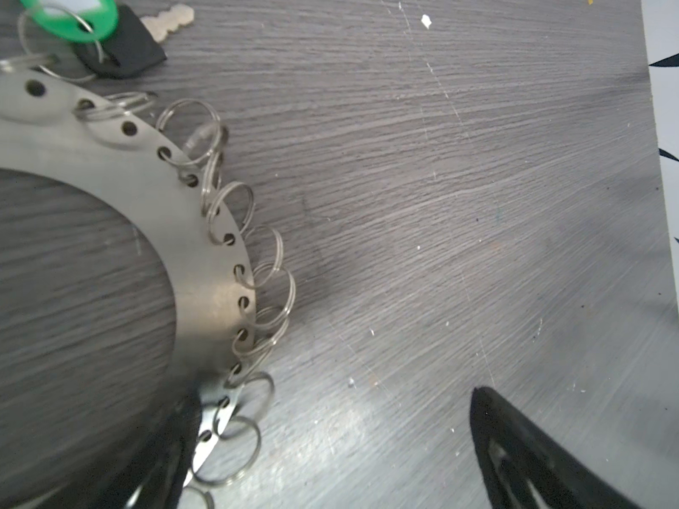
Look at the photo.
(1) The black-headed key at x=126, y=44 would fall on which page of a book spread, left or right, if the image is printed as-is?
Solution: Left.
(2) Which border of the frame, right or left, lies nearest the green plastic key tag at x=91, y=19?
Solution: Left.
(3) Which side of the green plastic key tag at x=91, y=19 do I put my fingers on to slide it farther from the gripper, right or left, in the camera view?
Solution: Right.
